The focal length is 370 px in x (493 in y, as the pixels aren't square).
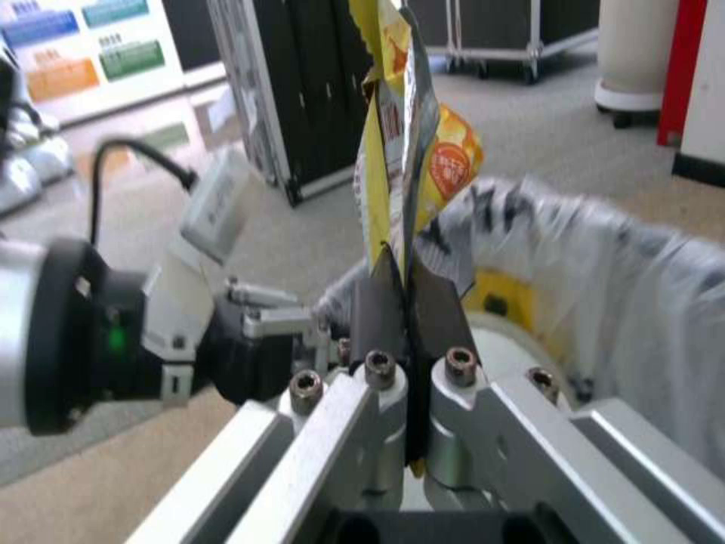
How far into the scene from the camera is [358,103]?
4.621 feet
